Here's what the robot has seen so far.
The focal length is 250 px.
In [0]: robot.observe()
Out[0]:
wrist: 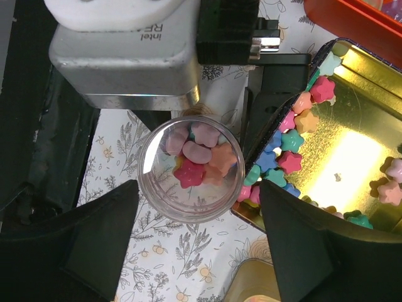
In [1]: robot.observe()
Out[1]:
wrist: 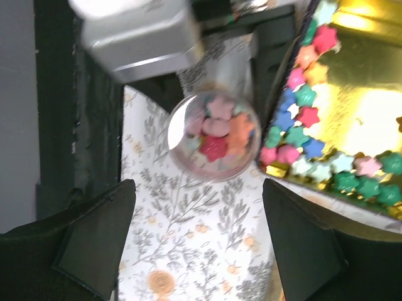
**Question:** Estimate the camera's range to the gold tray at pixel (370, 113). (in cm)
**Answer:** 25.3 cm

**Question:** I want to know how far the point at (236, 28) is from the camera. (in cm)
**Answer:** 13.7 cm

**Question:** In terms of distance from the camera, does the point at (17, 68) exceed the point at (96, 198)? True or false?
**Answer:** true

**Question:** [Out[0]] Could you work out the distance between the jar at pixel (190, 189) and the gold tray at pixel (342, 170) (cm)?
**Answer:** 16.6 cm

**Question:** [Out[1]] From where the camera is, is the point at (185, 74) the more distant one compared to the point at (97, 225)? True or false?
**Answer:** true

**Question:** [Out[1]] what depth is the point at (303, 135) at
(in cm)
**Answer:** 25.6 cm

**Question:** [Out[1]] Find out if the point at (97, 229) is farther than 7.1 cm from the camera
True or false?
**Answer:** true

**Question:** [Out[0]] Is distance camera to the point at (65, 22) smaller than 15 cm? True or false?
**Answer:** true

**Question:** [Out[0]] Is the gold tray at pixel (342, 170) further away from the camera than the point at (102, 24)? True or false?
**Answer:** true

